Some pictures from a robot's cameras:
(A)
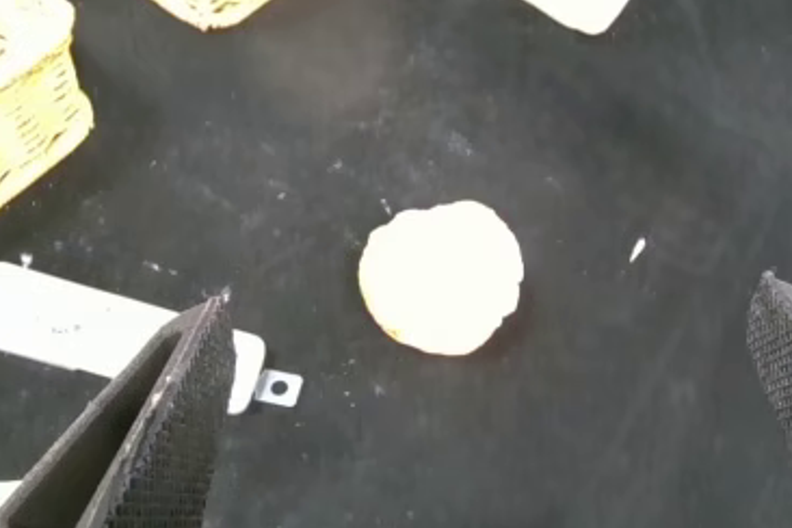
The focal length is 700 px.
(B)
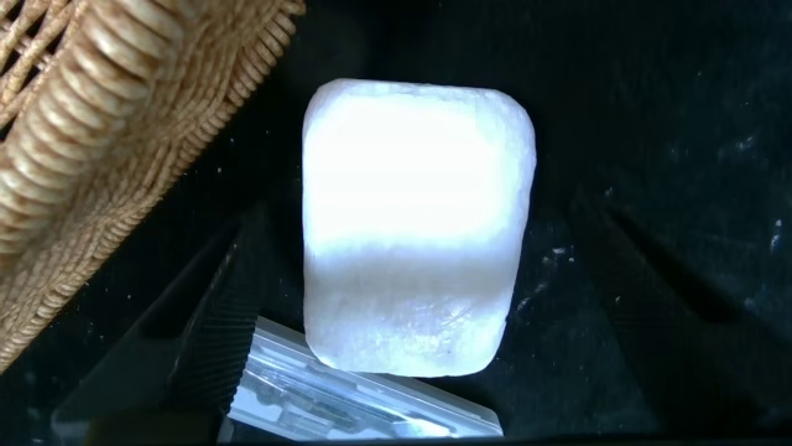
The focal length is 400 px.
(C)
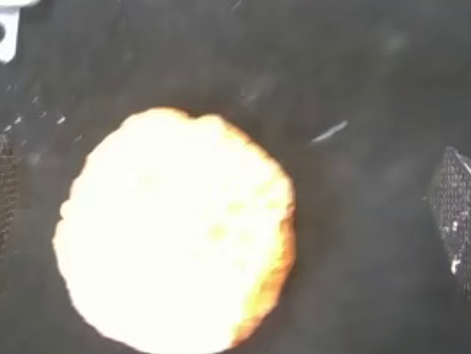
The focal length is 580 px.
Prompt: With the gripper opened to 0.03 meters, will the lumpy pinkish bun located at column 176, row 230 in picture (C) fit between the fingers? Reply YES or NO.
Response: NO

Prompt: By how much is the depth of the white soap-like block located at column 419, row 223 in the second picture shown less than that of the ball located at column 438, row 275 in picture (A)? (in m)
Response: 0.230

